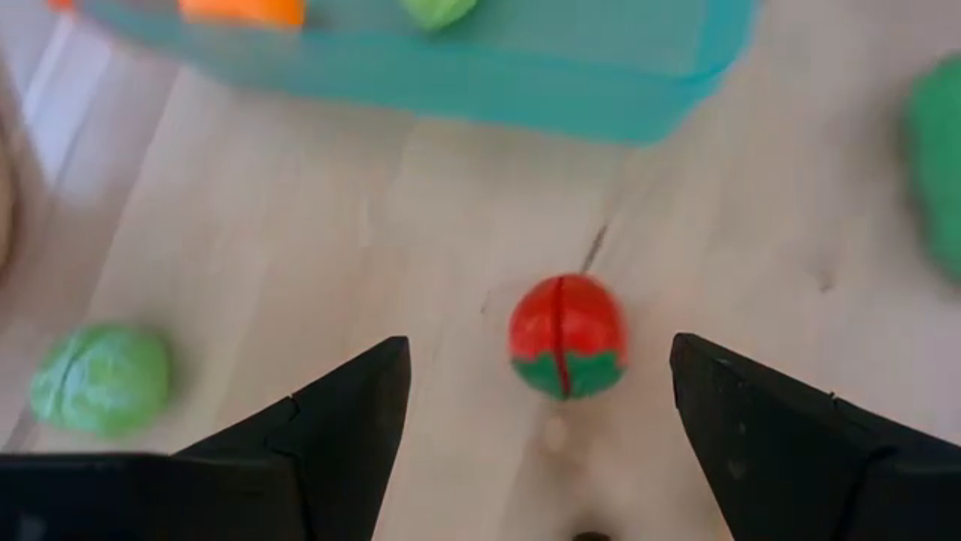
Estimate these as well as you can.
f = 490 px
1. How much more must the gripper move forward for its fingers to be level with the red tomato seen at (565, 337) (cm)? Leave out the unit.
4.1
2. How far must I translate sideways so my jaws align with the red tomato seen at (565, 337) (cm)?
right: 1.5
